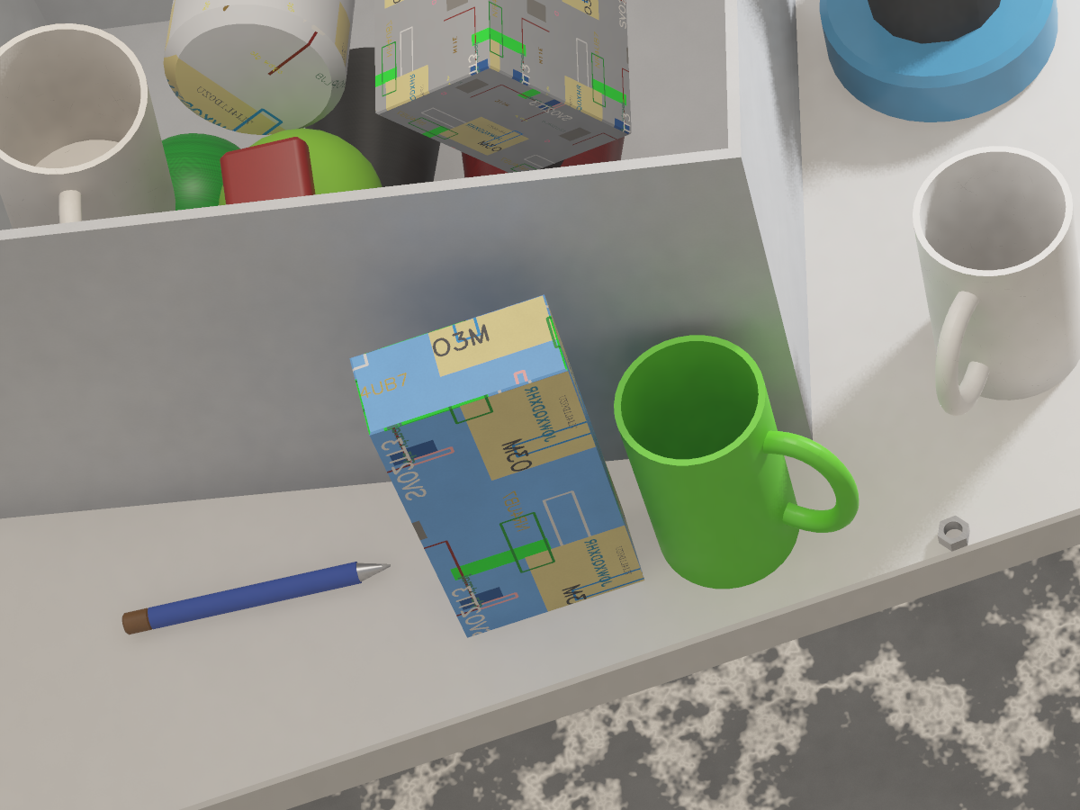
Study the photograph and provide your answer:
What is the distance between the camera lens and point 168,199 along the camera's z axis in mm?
1433

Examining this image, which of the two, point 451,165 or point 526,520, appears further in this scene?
point 451,165

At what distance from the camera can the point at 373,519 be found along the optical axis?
1.425m

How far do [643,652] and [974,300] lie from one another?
21.4cm

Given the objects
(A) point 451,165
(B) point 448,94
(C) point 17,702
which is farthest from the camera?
(A) point 451,165

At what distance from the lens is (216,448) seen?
4.630ft

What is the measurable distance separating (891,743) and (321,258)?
1.137m

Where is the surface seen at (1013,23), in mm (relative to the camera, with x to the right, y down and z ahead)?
(226, -181, 1457)

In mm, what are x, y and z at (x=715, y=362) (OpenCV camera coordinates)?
(76, -18, 1321)

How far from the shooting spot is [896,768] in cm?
230.1

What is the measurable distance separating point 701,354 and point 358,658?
8.50 inches

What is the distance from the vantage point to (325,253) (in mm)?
1277

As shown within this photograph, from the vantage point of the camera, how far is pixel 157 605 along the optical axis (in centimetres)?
142.5

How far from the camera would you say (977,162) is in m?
1.346

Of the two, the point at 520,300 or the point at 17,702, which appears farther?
the point at 17,702

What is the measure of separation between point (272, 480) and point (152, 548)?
6.6 centimetres

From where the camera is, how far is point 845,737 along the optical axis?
232.3cm
